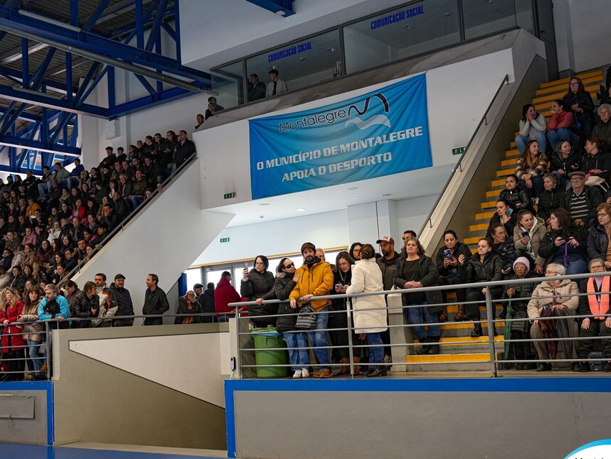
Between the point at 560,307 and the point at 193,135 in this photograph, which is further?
the point at 193,135

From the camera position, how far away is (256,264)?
974 cm

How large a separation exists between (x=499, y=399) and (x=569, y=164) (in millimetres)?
4419

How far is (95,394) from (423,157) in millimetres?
6958

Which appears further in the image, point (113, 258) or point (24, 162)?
point (24, 162)

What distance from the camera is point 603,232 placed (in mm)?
7676

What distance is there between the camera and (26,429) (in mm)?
10667

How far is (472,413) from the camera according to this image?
267 inches

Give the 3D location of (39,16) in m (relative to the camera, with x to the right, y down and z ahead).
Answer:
(-6.21, -4.95, 16.61)

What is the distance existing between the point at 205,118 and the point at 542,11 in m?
7.87

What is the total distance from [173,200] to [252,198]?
180 cm

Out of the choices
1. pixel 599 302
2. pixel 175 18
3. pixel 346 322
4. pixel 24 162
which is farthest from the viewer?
pixel 24 162

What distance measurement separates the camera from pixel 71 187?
1891 cm

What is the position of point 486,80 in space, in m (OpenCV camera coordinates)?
(3.13, -2.58, 12.56)

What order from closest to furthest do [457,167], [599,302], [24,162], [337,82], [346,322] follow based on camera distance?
[599,302]
[346,322]
[457,167]
[337,82]
[24,162]

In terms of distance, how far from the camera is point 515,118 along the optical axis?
40.4ft

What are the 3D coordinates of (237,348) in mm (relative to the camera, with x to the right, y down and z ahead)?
(-823, 1435, 8717)

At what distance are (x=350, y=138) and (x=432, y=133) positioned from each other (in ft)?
5.67

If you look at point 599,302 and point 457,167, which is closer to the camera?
point 599,302

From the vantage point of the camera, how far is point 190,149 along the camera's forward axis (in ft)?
54.4

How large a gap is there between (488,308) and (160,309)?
7.21 m

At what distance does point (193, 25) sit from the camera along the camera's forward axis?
55.5 ft

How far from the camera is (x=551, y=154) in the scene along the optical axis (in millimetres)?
10484
